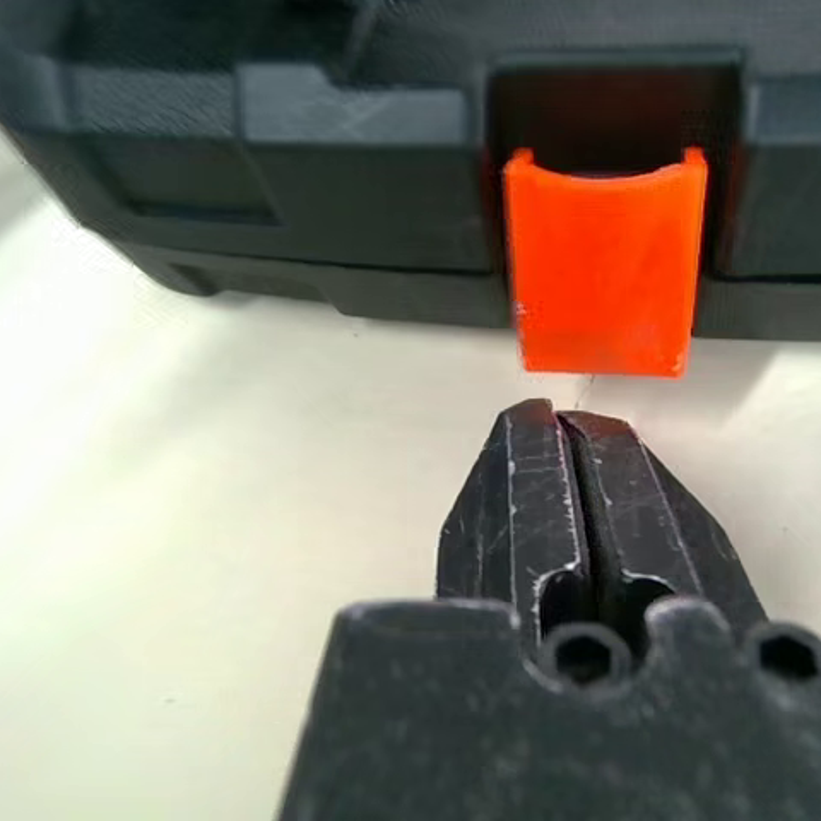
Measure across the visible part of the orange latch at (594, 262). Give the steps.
True size ≈ 2.6 cm
Opposite edges: (510, 262), (698, 262)
Size in pixels = 698 - 510 = 188 px
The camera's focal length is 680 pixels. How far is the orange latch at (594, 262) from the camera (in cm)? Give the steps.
Distance from the camera = focal length · true size / size in pixels = 680 · 2.6 / 188 = 9.4 cm
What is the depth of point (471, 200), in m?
0.099
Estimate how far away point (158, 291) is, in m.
0.163
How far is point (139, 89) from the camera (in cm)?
10.5
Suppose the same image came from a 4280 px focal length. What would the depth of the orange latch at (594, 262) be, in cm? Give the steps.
Distance from the camera = focal length · true size / size in pixels = 4280 · 2.6 / 188 = 59.2 cm
